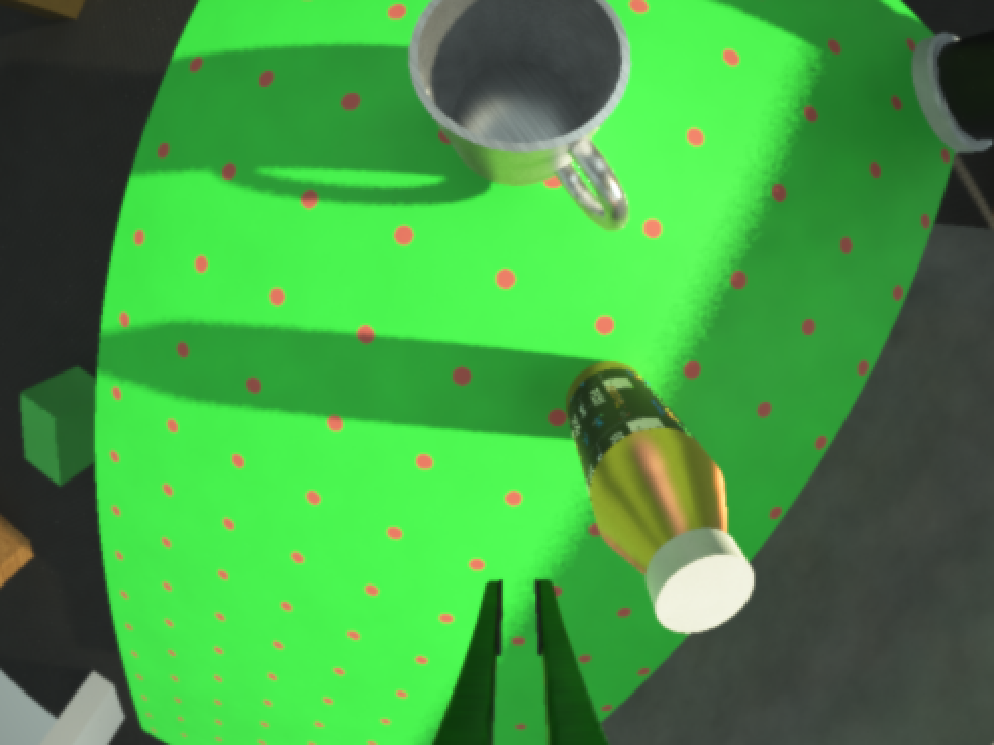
<question>What about the bottle, within 0.1 meters of the jaw tips?</question>
<answer>yes</answer>
<question>Is the spot at column 655, row 194 to the gripper's left or to its right?</question>
<answer>Right!</answer>
<question>The mug — depth?</question>
<answer>Somewhere near 0.206 meters.</answer>
<question>How far must I push the gripper forward so the fingertips line up with the spot at column 655, row 194?</question>
<answer>0.138 meters or so.</answer>
<question>The gripper should point straight at the mug. How far must it move in each in-plane direction?</question>
<answer>I'd say 0.004 meters to the right and 0.190 meters up.</answer>
<question>how far forward must the claw go to be level with the spot at column 518, row 501</question>
<answer>0.142 meters forward.</answer>
<question>In the wrist camera's image, what's the vertical gap between the spot at column 655, row 194 and the gripper's pointing direction?</question>
<answer>Go 0.131 meters up.</answer>
